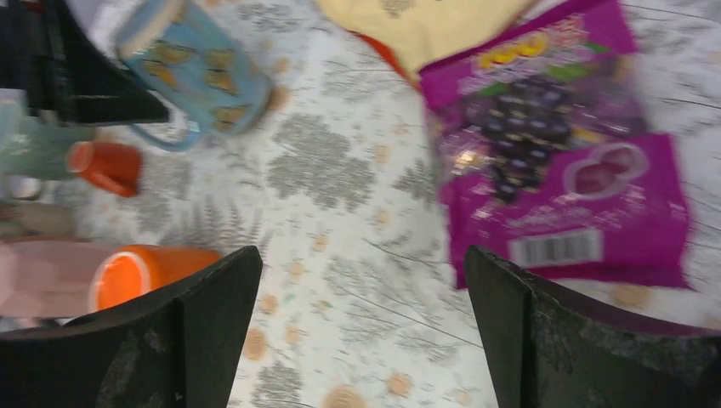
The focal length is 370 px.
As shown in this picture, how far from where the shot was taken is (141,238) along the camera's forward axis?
17.05 inches

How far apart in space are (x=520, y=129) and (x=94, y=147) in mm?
455

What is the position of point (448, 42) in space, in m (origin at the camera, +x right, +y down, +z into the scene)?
(0.073, -0.143, 0.316)

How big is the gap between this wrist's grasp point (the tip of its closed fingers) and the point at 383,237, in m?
0.164

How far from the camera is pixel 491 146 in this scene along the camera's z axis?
0.216m

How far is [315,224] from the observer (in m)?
0.341

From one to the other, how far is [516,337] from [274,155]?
32.1 cm

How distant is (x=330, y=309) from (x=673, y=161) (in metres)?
0.256

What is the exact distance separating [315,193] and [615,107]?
24.0cm

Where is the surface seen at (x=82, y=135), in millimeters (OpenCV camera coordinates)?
(-377, -97, 486)

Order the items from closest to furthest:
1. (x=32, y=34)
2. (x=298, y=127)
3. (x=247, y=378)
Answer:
1. (x=32, y=34)
2. (x=247, y=378)
3. (x=298, y=127)

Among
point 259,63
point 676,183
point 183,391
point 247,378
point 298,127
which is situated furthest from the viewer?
point 259,63

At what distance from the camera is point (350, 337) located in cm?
30.6

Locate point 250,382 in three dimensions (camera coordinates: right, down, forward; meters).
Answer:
(-0.104, 0.160, 0.335)

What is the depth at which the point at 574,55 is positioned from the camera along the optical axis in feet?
0.690

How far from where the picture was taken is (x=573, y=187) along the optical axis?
197 mm

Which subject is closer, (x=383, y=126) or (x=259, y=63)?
(x=383, y=126)

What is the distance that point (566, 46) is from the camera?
213 millimetres

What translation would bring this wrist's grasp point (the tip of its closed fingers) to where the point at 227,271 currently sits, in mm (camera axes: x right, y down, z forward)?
(-42, 2, -34)

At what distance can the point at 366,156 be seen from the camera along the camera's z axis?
13.19 inches

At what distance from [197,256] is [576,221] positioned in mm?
317

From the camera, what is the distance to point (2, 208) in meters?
0.433

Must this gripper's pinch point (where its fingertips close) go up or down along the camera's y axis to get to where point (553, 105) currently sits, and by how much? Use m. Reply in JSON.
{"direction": "up", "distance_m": 0.076}

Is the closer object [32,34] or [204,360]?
[204,360]

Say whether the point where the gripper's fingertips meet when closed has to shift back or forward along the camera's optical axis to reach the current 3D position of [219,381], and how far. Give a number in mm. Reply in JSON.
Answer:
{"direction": "back", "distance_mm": 40}

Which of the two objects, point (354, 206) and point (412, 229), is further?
point (354, 206)

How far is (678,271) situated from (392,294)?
0.183 m
